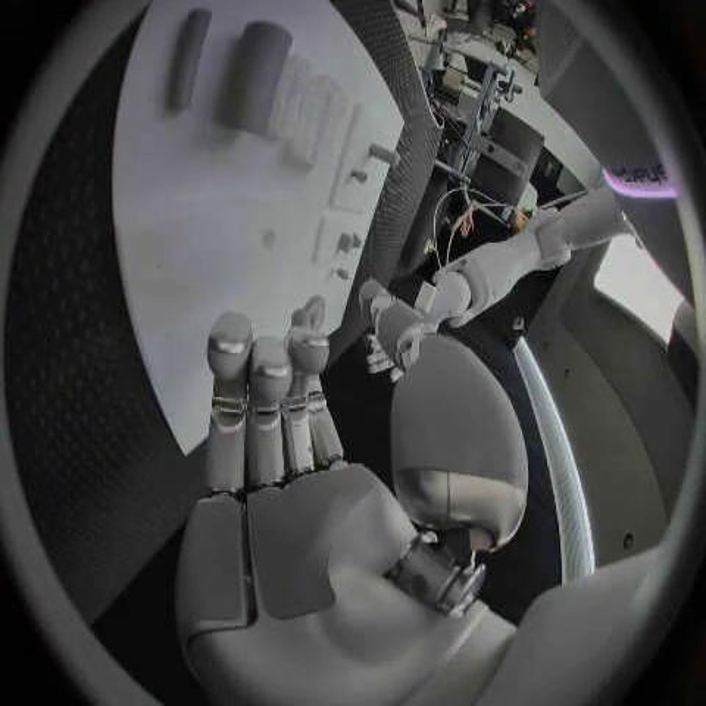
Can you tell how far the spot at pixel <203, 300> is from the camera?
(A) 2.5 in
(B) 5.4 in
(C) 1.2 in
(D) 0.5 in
(B)

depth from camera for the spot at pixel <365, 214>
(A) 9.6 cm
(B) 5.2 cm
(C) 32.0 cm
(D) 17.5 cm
(C)

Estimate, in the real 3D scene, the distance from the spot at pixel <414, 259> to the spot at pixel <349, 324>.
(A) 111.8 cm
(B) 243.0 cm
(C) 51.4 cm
(A)

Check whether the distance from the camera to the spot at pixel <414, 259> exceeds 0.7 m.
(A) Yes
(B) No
(A)

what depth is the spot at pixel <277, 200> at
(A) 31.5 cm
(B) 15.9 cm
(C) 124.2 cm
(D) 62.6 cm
(B)

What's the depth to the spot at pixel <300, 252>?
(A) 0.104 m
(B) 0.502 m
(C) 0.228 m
(C)

